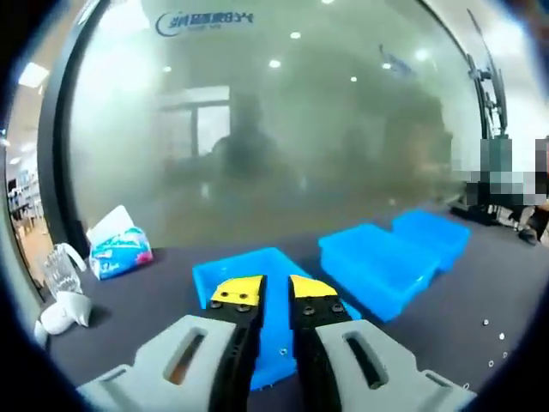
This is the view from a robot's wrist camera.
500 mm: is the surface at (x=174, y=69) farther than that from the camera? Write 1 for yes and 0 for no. 0
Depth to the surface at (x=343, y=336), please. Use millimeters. Approximately 50 mm.
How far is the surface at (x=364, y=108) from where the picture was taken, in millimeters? 400 mm, roughly.
